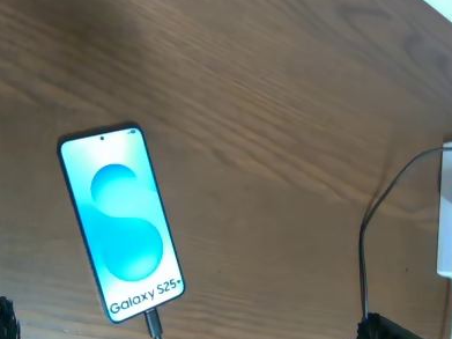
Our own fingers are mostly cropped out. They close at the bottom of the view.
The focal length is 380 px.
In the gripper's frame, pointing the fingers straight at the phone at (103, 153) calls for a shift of 69 mm left and 27 mm down.
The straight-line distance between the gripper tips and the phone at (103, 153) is 239 mm.
